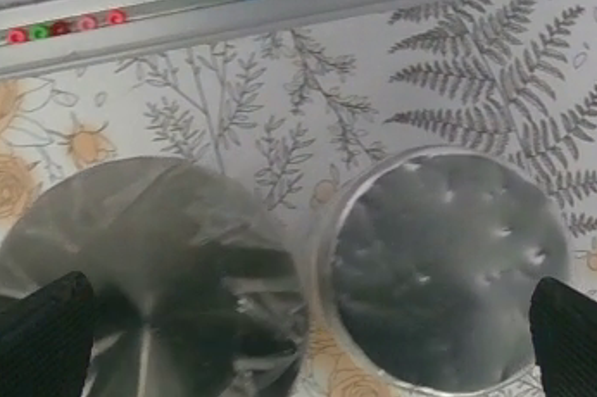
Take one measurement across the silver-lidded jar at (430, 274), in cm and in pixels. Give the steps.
Actual size ≈ 5.4 cm
Opposite edges: (392, 380), (475, 151)
Size in the image = √((475 - 392)² + (380 - 151)²) = 244 px
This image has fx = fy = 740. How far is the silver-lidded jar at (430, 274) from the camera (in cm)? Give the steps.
Distance = focal length · actual size / size in the image = 740 · 5.4 / 244 = 16.4 cm
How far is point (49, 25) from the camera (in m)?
0.362
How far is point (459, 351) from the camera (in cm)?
16.3
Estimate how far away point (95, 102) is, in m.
0.308
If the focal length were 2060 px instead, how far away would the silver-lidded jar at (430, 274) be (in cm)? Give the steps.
Distance = focal length · actual size / size in the image = 2060 · 5.4 / 244 = 45.6 cm
